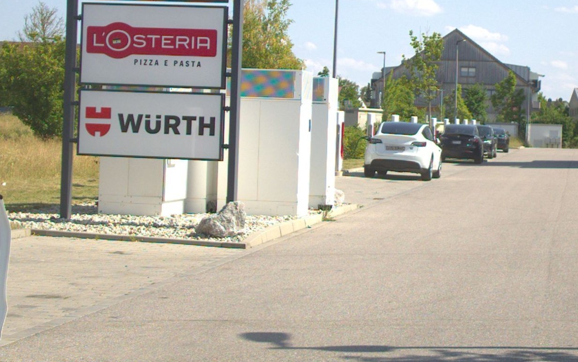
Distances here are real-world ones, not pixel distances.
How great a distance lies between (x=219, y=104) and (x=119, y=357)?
36.0 ft

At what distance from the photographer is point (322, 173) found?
82.6 ft

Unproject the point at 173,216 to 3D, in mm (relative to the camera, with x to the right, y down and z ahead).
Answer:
(-1645, 497, 23034)

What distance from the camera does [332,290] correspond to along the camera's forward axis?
49.1 feet

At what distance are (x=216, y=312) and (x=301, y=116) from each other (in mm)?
11411

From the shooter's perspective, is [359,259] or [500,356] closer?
[500,356]

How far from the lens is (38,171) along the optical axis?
108ft

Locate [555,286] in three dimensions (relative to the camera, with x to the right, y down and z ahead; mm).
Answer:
(2588, 1021, 15572)

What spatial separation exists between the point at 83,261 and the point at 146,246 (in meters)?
2.16

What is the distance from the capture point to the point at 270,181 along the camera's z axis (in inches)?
965

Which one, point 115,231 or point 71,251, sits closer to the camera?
point 71,251

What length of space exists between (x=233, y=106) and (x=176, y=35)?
48.2 inches

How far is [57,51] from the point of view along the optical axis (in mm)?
56901

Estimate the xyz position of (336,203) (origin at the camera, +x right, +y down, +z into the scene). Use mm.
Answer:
(802, 371, 27065)

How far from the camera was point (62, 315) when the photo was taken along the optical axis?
13039mm

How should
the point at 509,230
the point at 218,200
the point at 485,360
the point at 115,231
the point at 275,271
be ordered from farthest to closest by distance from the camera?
the point at 218,200, the point at 509,230, the point at 115,231, the point at 275,271, the point at 485,360

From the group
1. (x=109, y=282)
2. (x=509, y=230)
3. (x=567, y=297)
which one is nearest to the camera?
(x=567, y=297)

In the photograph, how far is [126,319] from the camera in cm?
1280

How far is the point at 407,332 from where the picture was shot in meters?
11.9

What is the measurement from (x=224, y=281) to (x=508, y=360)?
575 cm

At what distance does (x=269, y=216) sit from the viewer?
23762 millimetres

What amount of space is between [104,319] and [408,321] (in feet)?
7.90

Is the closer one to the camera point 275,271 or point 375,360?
point 375,360
